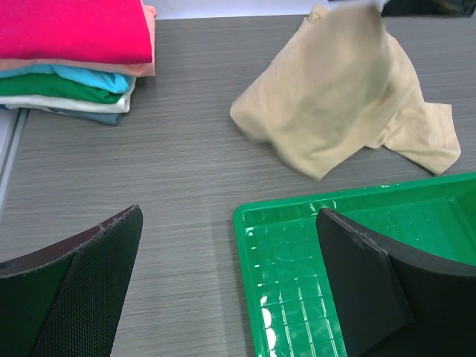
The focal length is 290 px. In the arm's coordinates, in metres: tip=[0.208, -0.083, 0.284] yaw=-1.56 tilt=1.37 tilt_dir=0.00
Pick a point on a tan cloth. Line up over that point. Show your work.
Tan cloth: pixel (339, 92)
Spot straight below the gripper: (229, 290)
Gap right in the picture ≈ 0.141 m
Gap up in the picture ≈ 0.222 m
Picture right, in the arm's axes = (cos(yaw), sin(yaw)) = (cos(-1.56), sin(-1.56)) = (0.011, -1.000)
Picture up, in the arm's axes = (-sin(yaw), cos(yaw)) = (1.000, 0.011)
Move = gap right × picture right + gap up × picture up = 0.141 × (0.011, -1.000) + 0.222 × (1.000, 0.011) = (0.224, -0.139) m
Goal = tip + move = (0.208, -0.083) + (0.224, -0.139) = (0.432, -0.222) m
Distance to move = √(0.224² + (-0.139)²) = 0.264 m
Lined up before the move (within 0.02 m)? 0.264 ≥ 0.02, so no
